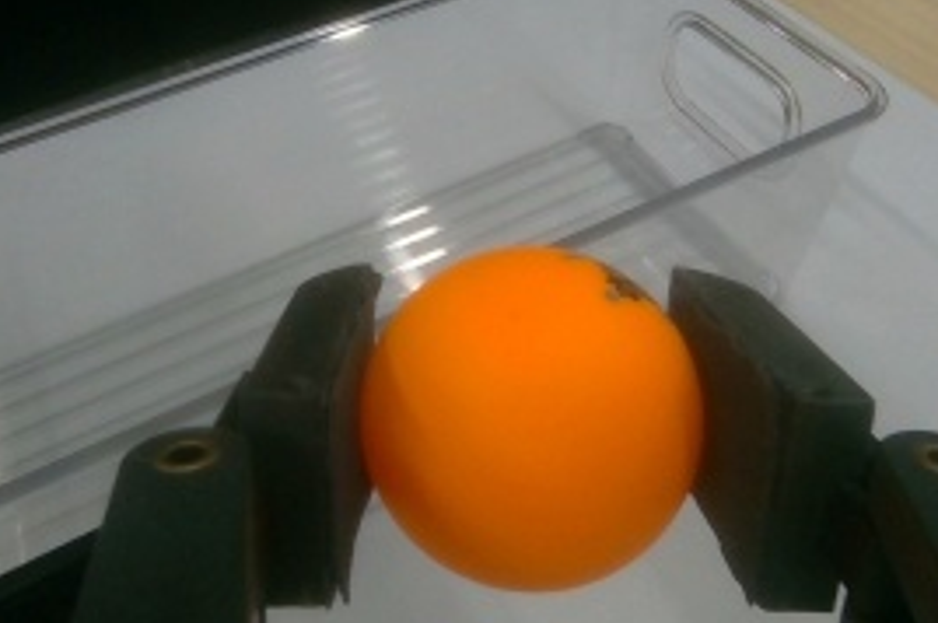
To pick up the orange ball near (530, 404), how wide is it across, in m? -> 0.037 m.
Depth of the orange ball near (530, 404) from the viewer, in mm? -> 77 mm.
